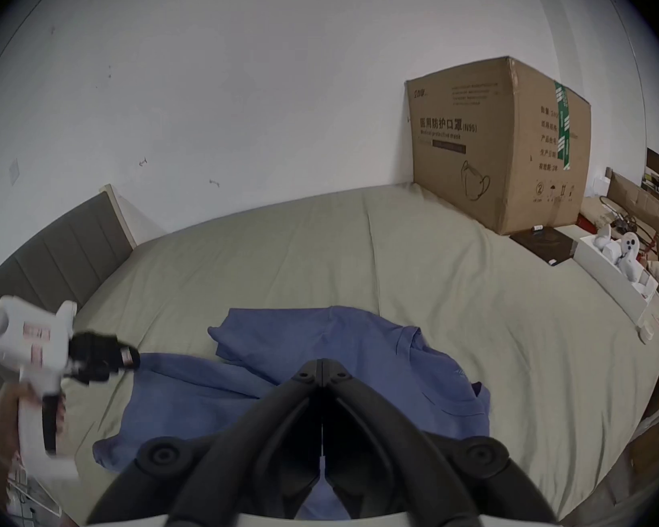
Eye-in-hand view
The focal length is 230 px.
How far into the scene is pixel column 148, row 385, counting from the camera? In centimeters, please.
26.4 cm.
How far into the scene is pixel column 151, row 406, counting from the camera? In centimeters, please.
23.1 cm.
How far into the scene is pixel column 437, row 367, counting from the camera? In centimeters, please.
25.3 cm.
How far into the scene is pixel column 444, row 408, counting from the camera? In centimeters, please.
21.2 cm.
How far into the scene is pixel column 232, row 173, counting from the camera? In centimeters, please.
89.5 cm.
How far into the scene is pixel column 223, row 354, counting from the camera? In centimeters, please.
32.5 cm.
